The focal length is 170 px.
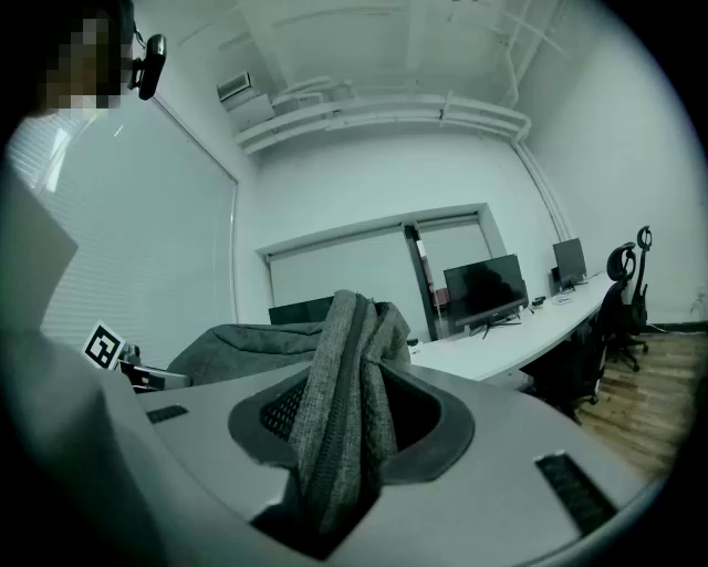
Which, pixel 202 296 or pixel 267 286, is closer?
pixel 202 296

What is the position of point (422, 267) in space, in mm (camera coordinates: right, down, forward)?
(592, -121, 1399)

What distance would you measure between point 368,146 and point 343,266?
4.111ft

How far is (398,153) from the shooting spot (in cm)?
137.3

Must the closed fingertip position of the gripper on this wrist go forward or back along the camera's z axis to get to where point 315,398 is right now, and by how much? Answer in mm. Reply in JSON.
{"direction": "back", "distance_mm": 37}

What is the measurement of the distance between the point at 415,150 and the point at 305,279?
1.659 metres

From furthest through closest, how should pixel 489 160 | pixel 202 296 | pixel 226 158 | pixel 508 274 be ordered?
pixel 489 160 > pixel 226 158 > pixel 508 274 > pixel 202 296

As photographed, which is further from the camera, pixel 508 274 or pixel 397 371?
pixel 508 274

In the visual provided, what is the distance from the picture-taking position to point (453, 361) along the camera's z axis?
658mm

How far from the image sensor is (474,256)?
53.78 inches

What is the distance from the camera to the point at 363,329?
10.5cm

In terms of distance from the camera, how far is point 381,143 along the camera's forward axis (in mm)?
1411

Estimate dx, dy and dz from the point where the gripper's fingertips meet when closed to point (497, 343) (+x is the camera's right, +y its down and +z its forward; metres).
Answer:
(0.735, 0.266, 0.562)

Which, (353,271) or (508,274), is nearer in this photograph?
(508,274)

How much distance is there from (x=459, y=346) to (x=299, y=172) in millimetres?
1931

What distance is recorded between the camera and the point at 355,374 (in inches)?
3.47

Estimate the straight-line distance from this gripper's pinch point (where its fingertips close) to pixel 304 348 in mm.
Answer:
151

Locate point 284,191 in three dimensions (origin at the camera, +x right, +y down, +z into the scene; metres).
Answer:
(-0.654, -0.848, 1.394)

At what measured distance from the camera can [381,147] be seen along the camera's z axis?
140.0cm

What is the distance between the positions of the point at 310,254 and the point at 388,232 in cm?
71.1

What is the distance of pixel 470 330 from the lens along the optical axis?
103.2 centimetres

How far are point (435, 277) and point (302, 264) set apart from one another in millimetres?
1160

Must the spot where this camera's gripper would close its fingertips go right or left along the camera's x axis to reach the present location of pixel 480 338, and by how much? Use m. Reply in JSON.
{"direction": "right", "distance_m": 0.772}

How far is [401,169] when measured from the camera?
133.6 centimetres

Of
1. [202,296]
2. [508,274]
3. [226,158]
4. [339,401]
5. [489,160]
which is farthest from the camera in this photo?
[489,160]

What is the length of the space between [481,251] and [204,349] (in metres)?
1.922

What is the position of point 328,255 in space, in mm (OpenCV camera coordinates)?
(-226, -223, 1410)
